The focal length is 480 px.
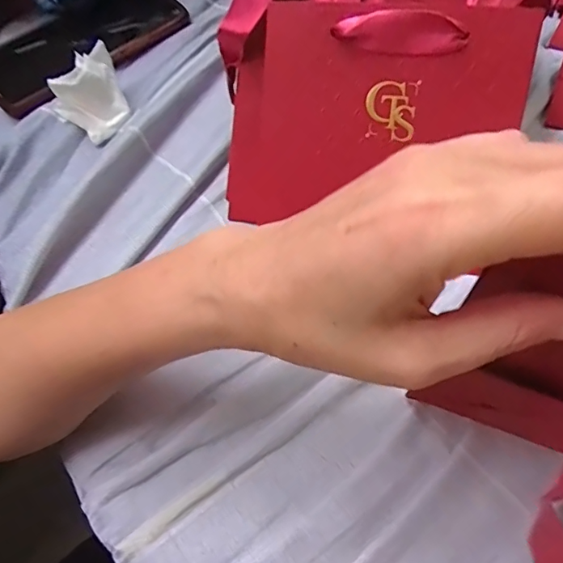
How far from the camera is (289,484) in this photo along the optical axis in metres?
0.237

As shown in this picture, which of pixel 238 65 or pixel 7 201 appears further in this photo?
pixel 7 201

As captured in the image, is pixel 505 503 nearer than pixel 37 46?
Yes

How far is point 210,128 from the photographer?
35.1 cm

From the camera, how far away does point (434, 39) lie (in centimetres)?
24.1

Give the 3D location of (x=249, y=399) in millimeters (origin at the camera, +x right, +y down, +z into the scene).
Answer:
(-17, 62, 253)

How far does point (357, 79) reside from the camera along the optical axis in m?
0.256

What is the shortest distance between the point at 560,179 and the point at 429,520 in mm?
182

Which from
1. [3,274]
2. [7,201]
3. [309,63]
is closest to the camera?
[309,63]

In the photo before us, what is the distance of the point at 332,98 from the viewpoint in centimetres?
26.2

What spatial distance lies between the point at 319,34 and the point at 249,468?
227 mm

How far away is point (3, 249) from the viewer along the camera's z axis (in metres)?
0.306

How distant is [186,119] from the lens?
352mm

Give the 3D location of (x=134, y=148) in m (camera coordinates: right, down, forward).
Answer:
(-0.100, -0.091, 0.327)

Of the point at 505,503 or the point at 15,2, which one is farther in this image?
the point at 15,2

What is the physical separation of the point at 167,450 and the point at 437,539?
5.39 inches

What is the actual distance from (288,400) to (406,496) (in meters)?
0.074

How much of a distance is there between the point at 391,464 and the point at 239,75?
0.237 metres

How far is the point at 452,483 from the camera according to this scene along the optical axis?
0.233 metres

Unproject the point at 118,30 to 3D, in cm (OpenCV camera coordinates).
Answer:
(-15.2, -23.4, 44.5)

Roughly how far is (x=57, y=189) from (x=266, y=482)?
0.229 metres

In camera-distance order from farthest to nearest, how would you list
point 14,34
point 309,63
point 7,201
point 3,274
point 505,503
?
point 14,34 → point 7,201 → point 3,274 → point 309,63 → point 505,503

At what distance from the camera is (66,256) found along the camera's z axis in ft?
0.993
